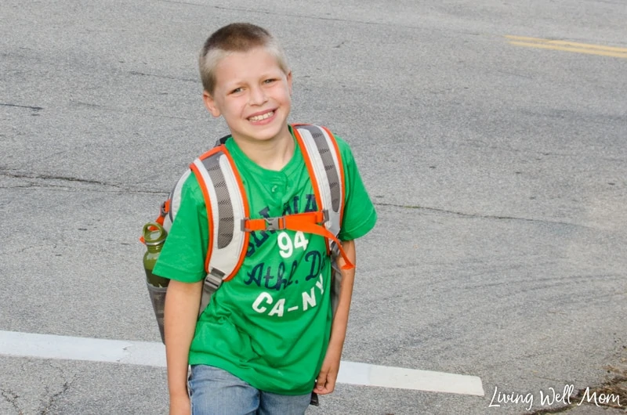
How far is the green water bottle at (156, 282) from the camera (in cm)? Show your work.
Edge pixels: (157, 223), (162, 342)
Real span: about 35.6 cm
Span in the image = sqrt((162 - 157)^2 + (342 - 223)^2) = 119 px
Focal length: about 1800 px
Depth = focal length * real span / span in the image = 1800 * 35.6 / 119 = 538.5 cm
